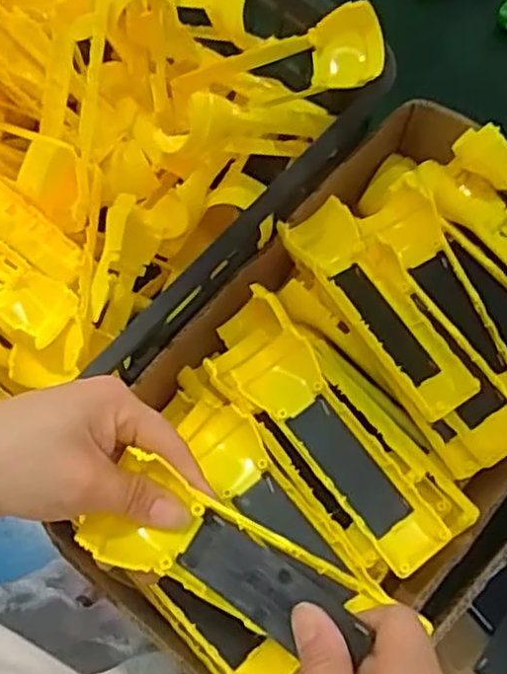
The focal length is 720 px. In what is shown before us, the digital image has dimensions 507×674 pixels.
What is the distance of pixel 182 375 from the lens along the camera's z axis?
49.9 cm

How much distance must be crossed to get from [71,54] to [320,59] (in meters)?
0.176

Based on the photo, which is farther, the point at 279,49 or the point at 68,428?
the point at 279,49

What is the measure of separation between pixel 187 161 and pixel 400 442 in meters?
0.233

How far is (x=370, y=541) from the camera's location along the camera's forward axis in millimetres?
439

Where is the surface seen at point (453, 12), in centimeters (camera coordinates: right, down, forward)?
(19.9, -32.5, 74.9)

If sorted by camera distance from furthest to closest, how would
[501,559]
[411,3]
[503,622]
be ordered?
[411,3]
[503,622]
[501,559]

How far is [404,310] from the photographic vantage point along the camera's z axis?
19.28 inches

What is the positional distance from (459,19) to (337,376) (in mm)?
459

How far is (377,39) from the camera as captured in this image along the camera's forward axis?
0.505 m

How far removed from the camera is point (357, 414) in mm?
461

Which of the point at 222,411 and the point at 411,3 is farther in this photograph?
the point at 411,3

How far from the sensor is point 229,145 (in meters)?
0.510

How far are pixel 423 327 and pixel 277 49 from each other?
0.743 ft

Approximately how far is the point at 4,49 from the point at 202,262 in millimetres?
231

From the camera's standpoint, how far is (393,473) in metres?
0.451

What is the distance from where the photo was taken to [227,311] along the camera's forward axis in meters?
0.508

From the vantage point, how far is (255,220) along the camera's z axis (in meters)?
0.471

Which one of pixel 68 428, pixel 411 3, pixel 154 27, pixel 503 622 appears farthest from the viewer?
pixel 411 3

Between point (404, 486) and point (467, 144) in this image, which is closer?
point (404, 486)

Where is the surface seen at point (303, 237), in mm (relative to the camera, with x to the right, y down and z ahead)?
(35, -69, 511)

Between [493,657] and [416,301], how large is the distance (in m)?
0.251

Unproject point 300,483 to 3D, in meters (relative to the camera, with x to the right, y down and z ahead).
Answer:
(0.029, 0.092, 0.448)
